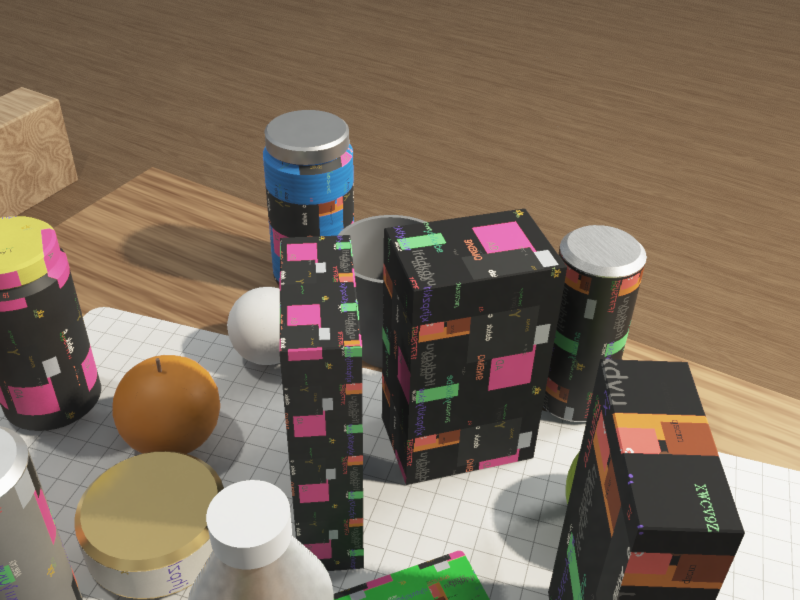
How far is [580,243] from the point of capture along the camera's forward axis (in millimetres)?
541

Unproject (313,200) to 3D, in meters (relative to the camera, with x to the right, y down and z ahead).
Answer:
(-0.064, -0.073, 0.644)

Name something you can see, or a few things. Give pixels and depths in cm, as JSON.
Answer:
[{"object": "can", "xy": [147, 524], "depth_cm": 49.1}]

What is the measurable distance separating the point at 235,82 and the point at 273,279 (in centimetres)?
188.3

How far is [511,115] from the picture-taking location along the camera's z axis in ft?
7.72

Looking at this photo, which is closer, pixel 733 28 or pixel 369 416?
pixel 369 416

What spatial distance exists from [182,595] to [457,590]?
157 millimetres

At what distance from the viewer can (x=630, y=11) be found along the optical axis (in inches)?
116.89

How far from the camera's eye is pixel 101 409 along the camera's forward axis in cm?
60.7

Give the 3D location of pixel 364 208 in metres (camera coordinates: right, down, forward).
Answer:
(-0.081, -0.207, 1.980)

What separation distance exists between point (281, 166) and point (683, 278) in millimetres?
1346

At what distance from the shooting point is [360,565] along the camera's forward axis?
509 mm

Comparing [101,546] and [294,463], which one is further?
[101,546]

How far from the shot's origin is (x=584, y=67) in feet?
8.54

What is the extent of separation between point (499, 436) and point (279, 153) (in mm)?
255

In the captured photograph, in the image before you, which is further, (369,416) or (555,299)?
(369,416)

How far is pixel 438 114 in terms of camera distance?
2348 mm

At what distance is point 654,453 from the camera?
1.129 feet
